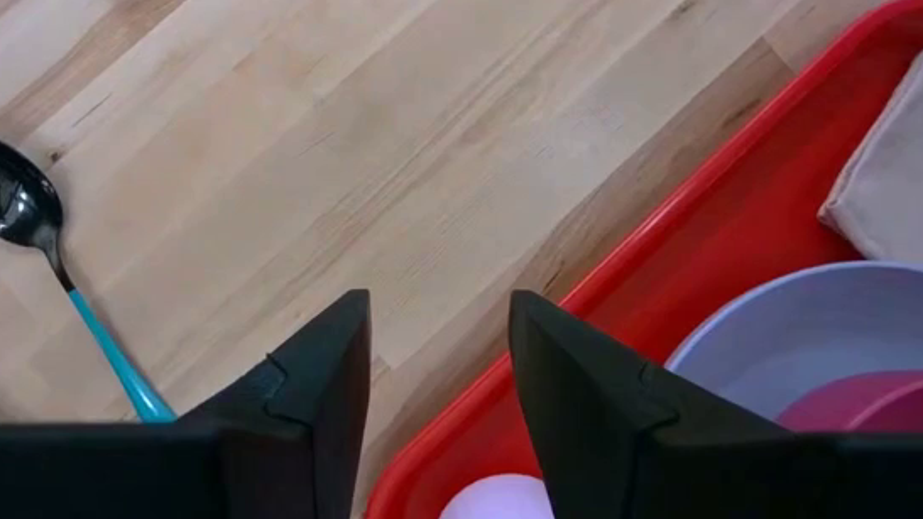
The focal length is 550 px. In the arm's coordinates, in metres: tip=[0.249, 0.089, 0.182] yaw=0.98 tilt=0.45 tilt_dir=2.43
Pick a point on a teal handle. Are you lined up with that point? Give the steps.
Teal handle: at (144, 394)
Where the gripper would land: (398, 293)
Gap right in the picture ≈ -0.134 m
Gap up in the picture ≈ -0.053 m
Picture right, in the arm's axes = (cos(yaw), sin(yaw)) = (cos(0.98), sin(0.98)) = (0.557, 0.830)
Picture up, in the arm's axes = (-sin(yaw), cos(yaw)) = (-0.830, 0.557)
Move = gap right · picture right + gap up · picture up = -0.134 · (0.557, 0.830) + (-0.053) · (-0.830, 0.557) = (-0.031, -0.141) m
Goal = tip + move = (0.249, 0.089) + (-0.031, -0.141) = (0.218, -0.052) m
Distance to move = √((-0.031)² + (-0.141)²) = 0.144 m
Lined up (within 0.02 m)? 0.144 ≥ 0.02, so no
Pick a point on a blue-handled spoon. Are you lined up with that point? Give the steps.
Blue-handled spoon: at (0, 186)
Where the gripper would land: (398, 293)
Gap right in the picture ≈ -0.198 m
Gap up in the picture ≈ 0.053 m
Picture right, in the arm's axes = (cos(yaw), sin(yaw)) = (cos(0.98), sin(0.98)) = (0.557, 0.830)
Picture up, in the arm's axes = (-sin(yaw), cos(yaw)) = (-0.830, 0.557)
Move = gap right · picture right + gap up · picture up = -0.198 · (0.557, 0.830) + 0.053 · (-0.830, 0.557) = (-0.154, -0.135) m
Goal = tip + move = (0.249, 0.089) + (-0.154, -0.135) = (0.095, -0.046) m
Distance to move = √((-0.154)² + (-0.135)²) = 0.205 m
Lined up (within 0.02 m)? 0.205 ≥ 0.02, so no
